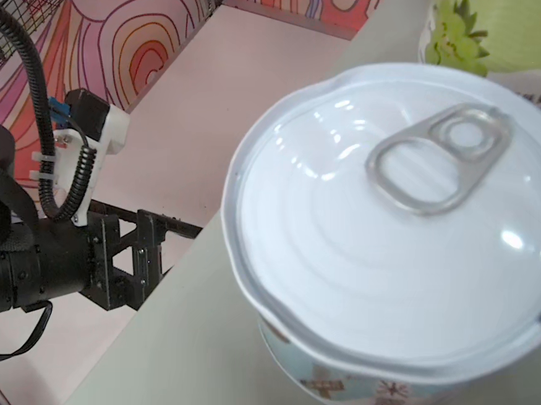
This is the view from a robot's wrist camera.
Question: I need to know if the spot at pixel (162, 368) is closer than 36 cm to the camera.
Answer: Yes

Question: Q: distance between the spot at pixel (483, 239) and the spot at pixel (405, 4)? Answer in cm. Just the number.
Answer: 15.7

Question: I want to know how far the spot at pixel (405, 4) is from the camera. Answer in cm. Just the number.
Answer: 22.2

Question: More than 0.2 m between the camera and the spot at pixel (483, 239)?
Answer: No

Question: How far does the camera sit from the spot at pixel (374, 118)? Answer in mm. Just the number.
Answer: 115

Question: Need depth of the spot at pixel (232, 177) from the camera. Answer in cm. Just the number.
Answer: 11.2

